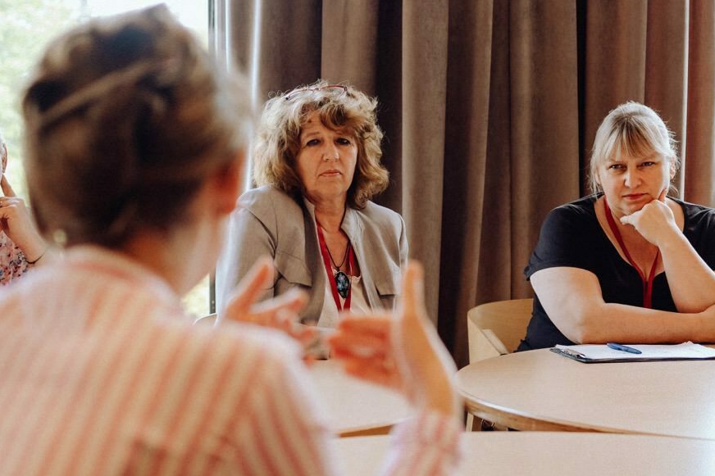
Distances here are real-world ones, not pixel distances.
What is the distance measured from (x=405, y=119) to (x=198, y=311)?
0.99m

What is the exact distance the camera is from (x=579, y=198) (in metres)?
3.90

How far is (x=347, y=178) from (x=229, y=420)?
2.50 meters

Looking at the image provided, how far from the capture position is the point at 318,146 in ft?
10.5

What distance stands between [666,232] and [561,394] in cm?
95

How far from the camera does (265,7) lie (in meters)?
3.75

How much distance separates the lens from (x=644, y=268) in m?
3.24

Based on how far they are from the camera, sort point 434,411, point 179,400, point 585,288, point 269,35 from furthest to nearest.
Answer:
1. point 269,35
2. point 585,288
3. point 434,411
4. point 179,400

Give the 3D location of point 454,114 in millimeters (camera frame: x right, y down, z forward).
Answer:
(320, -409, 3943)

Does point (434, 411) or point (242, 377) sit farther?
point (434, 411)

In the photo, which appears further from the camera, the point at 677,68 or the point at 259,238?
the point at 677,68

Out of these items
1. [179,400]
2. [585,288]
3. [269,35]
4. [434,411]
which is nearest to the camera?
[179,400]

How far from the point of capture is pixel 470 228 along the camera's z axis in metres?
3.87

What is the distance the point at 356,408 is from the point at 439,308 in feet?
5.86

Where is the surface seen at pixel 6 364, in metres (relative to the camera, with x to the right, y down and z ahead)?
(-0.24, 0.09, 0.80)

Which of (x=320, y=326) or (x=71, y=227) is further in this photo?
(x=320, y=326)

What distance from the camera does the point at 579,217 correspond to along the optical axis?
3.25m

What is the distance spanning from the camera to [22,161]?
0.92 m

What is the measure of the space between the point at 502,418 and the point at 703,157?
2.21m

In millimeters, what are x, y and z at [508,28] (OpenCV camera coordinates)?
(503, -699, 3977)

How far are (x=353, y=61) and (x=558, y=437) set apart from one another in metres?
2.11

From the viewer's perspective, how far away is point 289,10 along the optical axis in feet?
12.5

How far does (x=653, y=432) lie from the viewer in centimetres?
197
